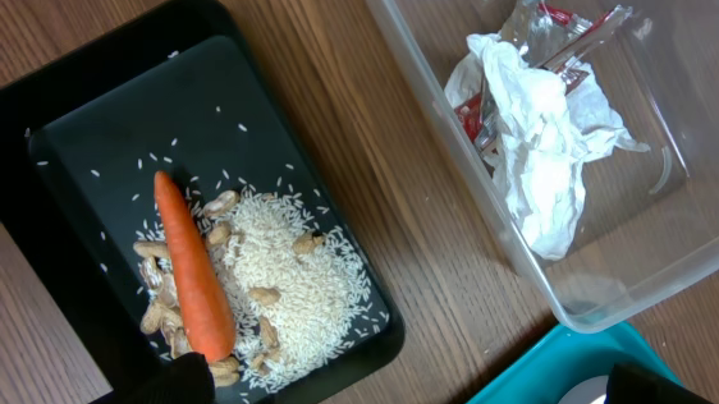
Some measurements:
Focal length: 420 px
**Question:** Splitting the image down the middle, would the right piece hold less or more of the carrot than the left piece?
**Answer:** less

**Question:** To get the carrot more centred, should the arm rotate the camera a bit left?
**Answer:** yes

